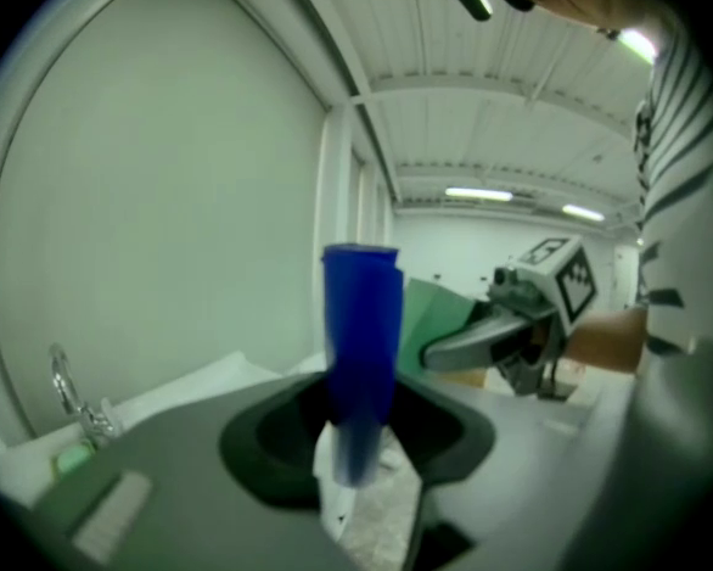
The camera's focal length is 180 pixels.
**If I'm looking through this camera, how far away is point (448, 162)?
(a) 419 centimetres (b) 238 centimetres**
(b)

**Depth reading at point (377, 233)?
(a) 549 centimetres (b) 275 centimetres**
(b)

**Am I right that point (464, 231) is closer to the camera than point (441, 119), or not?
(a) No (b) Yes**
(a)

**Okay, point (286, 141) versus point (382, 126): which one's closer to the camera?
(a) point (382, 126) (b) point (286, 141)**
(b)

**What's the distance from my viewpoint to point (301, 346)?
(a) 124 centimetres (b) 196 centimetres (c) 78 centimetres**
(a)

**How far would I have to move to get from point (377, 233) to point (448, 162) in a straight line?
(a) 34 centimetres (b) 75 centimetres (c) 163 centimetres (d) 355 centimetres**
(c)

